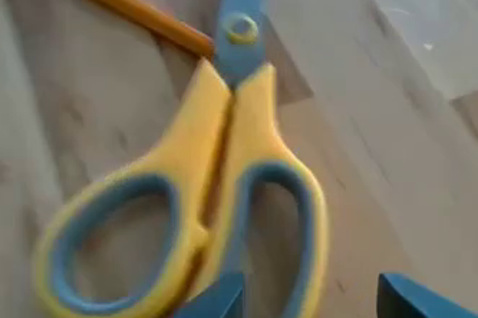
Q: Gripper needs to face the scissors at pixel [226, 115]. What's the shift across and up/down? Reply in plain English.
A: To center the scissors at pixel [226, 115] on the tool axis, the gripper moves 25 millimetres to the left and 33 millimetres up.
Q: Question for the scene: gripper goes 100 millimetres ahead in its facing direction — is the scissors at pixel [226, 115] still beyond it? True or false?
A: False
